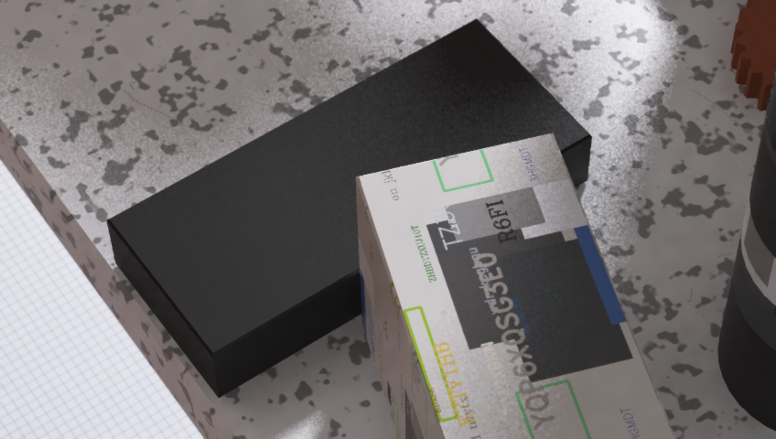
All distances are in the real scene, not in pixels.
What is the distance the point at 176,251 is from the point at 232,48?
107mm

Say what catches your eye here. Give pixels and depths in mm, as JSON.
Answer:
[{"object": "box", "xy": [290, 202], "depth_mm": 652}]

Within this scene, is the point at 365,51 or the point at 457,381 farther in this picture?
the point at 365,51

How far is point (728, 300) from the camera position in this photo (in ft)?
2.047

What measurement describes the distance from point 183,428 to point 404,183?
3.560 feet

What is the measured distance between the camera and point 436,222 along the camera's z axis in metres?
0.582

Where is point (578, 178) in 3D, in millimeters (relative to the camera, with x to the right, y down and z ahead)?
(62, -13, 682)

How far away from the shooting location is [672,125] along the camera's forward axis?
27.57 inches

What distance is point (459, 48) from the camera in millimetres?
689

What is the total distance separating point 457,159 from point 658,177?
0.116 metres

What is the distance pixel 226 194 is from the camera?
25.77 inches

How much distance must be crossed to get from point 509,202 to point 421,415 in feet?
0.215

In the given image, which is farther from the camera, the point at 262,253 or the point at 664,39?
the point at 664,39

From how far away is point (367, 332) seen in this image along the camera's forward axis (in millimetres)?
646

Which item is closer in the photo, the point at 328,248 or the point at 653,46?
the point at 328,248

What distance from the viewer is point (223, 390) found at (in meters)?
0.637

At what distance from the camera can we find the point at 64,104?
2.327 ft

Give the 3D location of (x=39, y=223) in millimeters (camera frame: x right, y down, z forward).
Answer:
(-295, 3, 1768)
